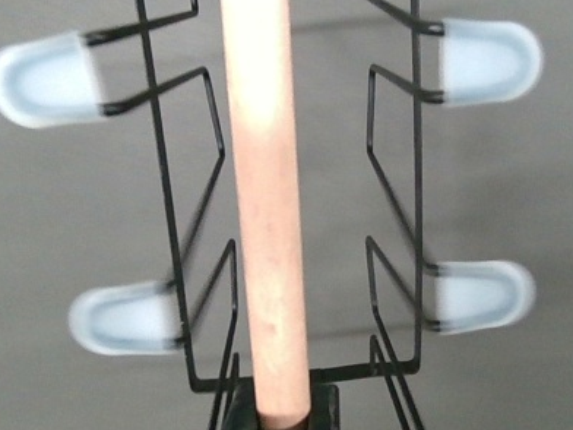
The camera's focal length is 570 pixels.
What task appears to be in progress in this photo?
Possibly handling a wooden rod
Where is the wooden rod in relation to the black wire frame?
The wooden rod is between the left and right sides of the black wire frame.
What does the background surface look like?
The background is a plain, smooth grey surface.
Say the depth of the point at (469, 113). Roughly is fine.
41 cm.
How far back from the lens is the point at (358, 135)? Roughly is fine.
42 cm.
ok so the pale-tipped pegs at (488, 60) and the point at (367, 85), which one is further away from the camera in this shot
The point at (367, 85).
